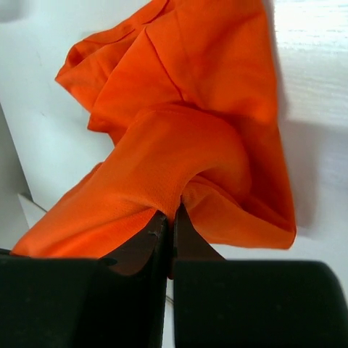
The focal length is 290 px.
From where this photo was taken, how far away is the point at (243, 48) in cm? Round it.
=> 20 cm.
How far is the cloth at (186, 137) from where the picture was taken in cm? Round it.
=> 18 cm.
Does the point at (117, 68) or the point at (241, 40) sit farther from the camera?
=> The point at (117, 68).
